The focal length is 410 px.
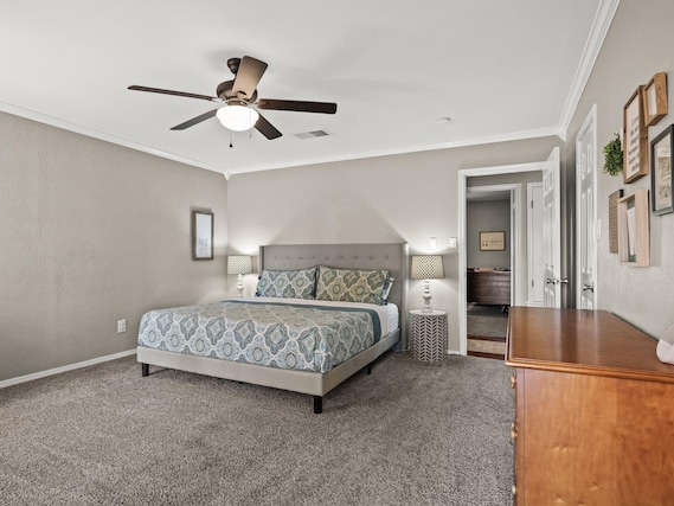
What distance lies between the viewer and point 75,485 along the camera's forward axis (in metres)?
1.98

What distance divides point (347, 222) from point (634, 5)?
3673 mm

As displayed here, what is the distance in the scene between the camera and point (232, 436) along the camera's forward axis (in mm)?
2541

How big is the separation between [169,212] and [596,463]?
4.95 m

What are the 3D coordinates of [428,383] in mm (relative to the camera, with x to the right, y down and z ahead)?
(798, 1146, 3609)

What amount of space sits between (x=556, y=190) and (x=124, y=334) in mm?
4540

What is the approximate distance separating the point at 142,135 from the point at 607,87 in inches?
162

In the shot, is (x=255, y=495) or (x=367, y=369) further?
(x=367, y=369)

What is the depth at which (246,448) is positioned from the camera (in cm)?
239

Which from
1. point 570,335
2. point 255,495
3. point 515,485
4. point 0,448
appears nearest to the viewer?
point 515,485

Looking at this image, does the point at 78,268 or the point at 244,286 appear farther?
the point at 244,286

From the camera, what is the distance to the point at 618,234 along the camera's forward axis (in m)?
1.95

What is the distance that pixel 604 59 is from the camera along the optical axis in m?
2.40

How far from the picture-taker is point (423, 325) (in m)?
4.29

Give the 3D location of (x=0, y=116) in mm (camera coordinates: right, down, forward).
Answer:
(-2905, -1175, 3401)

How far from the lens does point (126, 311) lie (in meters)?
4.48

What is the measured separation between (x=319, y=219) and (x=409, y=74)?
2719mm

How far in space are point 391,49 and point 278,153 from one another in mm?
2729

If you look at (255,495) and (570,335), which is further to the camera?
(255,495)

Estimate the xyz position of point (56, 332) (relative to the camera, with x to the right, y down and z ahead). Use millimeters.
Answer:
(-2701, 763, 3807)

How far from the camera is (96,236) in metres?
4.16

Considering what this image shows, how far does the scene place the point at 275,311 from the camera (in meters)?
3.80

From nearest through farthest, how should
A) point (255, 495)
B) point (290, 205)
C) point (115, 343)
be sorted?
point (255, 495) → point (115, 343) → point (290, 205)
